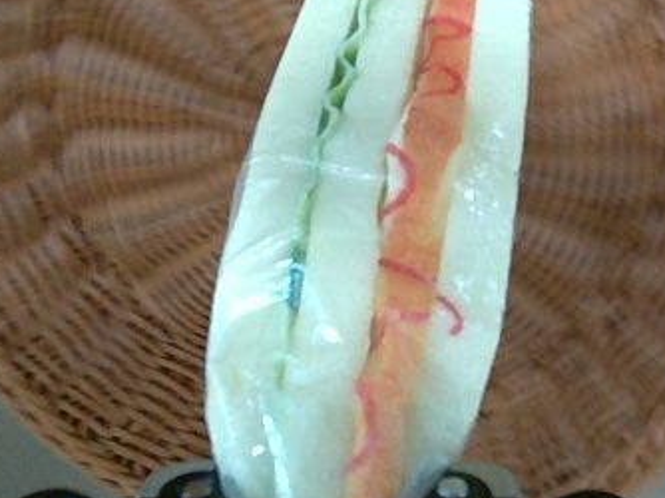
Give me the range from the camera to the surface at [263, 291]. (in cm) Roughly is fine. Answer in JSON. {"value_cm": 13}
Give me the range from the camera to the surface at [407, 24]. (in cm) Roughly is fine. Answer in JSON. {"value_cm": 15}
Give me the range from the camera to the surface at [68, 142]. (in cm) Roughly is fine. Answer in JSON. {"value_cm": 29}
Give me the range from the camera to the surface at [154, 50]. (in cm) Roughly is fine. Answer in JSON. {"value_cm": 27}
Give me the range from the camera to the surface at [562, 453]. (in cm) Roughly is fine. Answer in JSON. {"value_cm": 27}
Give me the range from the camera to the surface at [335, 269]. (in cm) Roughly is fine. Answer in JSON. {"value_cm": 13}
